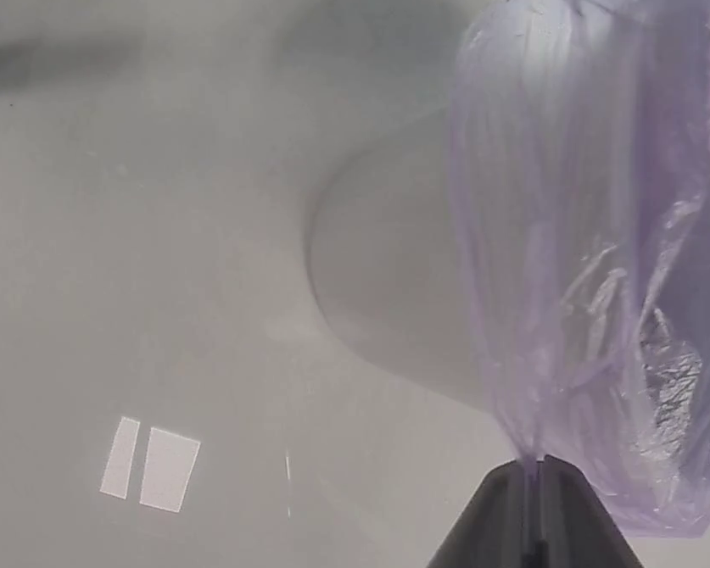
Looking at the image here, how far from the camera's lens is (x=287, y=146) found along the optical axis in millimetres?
298

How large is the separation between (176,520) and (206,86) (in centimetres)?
25.7

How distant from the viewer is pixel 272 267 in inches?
11.64

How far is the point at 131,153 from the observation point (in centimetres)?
24.7

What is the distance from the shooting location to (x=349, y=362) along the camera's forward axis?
0.324 metres

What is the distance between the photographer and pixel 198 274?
27.1 centimetres

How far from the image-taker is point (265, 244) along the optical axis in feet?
0.960

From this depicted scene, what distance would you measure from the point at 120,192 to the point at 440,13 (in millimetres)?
305

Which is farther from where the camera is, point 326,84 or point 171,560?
point 326,84

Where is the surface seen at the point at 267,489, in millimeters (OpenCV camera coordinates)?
(-63, 132, 288)

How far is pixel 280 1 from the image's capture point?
287mm

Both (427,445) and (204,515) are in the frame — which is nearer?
(204,515)

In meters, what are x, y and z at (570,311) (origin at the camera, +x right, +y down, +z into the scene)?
(0.047, 0.007, 0.089)

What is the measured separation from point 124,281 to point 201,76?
5.01 inches

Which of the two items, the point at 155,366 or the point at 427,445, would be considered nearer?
the point at 155,366

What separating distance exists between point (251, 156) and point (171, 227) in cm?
6.7

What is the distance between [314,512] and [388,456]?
0.070 metres

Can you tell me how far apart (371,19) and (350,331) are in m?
0.243

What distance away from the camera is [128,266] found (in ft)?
0.819

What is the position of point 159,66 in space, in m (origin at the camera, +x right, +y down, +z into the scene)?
(-0.124, -0.122, 0.251)

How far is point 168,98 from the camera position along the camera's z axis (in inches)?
10.07
